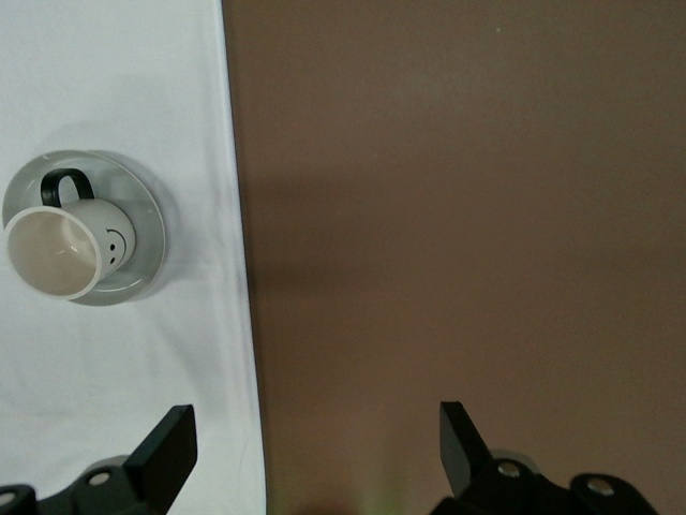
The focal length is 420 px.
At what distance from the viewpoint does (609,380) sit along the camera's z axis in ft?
1.76

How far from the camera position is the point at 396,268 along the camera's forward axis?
0.50 meters

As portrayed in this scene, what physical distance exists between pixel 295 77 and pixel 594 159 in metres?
0.34

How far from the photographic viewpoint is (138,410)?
1.848 feet

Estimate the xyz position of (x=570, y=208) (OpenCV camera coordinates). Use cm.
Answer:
(25.9, -5.8, 47.5)

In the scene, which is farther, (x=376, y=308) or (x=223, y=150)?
(x=376, y=308)

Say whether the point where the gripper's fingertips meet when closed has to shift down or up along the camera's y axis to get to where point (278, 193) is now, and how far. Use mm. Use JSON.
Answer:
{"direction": "up", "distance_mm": 135}

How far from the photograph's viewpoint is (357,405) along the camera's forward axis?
0.55 metres

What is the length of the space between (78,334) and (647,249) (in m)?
0.71

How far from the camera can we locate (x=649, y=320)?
0.51 meters

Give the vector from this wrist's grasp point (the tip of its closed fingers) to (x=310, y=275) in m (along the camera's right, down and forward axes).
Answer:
(-0.032, -0.040, 0.339)

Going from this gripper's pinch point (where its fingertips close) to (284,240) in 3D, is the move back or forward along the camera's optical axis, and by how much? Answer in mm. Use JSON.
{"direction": "forward", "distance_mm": 328}

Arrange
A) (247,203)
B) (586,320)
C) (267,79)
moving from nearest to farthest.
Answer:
(267,79), (247,203), (586,320)

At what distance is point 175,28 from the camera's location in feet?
1.41

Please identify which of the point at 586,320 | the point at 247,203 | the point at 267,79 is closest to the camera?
the point at 267,79

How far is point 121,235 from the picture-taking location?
454 mm

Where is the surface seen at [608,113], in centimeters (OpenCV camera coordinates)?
(28.4, -15.8, 44.5)

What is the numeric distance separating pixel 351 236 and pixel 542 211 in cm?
22.3

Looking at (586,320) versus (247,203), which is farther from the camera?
(586,320)

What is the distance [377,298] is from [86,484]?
1.385ft

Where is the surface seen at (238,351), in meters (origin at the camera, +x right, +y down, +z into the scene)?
(-0.138, 0.119, 0.534)

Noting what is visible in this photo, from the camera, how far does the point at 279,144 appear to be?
0.46 metres

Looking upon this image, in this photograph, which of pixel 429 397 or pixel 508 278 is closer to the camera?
pixel 508 278

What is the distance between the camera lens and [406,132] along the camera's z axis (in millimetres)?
455

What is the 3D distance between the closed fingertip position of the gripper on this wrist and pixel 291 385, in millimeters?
403

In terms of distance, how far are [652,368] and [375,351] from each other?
358 mm

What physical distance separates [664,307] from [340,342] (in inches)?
15.86
